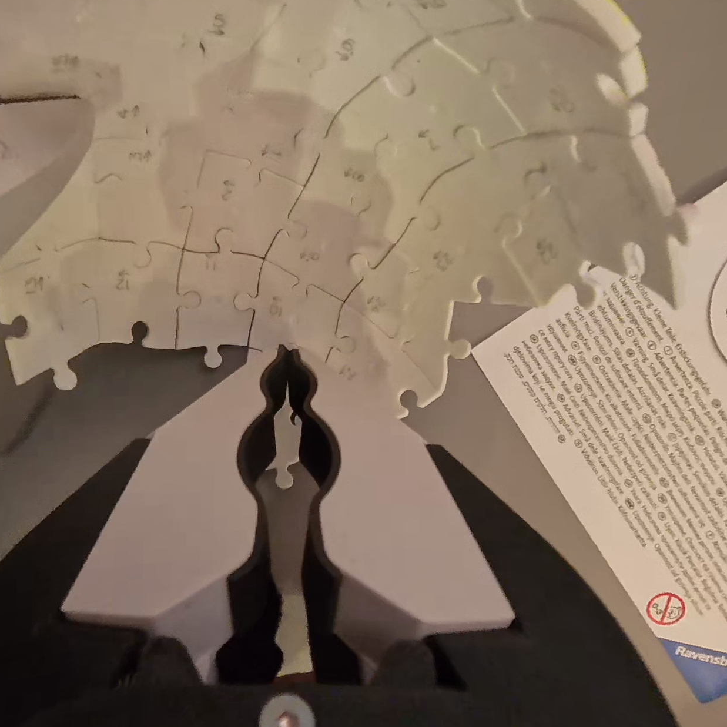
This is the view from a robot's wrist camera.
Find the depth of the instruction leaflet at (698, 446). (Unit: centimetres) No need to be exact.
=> The camera is 17 cm from the instruction leaflet at (698, 446).
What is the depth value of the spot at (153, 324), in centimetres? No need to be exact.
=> Roughly 13 cm from the viewpoint.
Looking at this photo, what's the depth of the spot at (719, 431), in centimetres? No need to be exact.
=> Close to 17 cm.
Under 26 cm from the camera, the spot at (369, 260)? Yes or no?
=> Yes
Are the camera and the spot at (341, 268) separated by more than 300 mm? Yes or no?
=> No
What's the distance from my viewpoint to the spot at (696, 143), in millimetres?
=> Its depth is about 170 mm.
